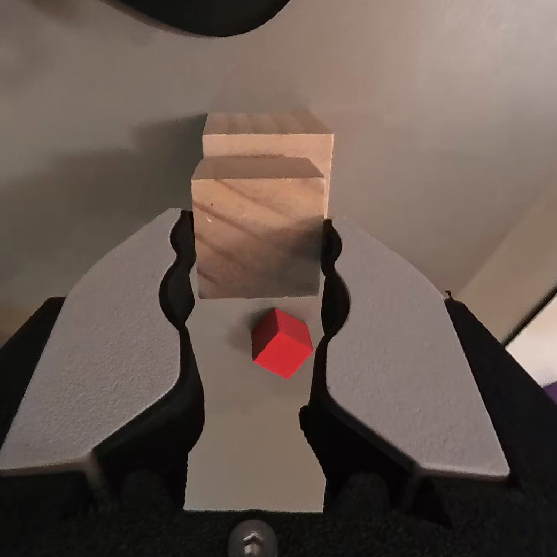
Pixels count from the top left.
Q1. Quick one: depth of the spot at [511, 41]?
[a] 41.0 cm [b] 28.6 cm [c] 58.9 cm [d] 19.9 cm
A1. [d]

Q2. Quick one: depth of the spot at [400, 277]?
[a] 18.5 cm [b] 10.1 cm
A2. [b]

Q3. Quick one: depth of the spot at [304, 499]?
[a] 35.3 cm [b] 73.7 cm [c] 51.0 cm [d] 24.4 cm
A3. [a]

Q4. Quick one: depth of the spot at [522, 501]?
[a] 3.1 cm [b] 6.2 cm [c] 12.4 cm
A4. [b]

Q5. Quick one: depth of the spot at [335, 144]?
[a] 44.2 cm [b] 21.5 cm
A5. [b]

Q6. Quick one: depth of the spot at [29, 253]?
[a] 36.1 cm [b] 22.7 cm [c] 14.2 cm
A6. [b]

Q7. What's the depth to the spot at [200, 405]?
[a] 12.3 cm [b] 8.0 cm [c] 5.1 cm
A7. [b]

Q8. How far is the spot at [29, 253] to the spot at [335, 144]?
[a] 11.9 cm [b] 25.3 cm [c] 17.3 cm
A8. [c]

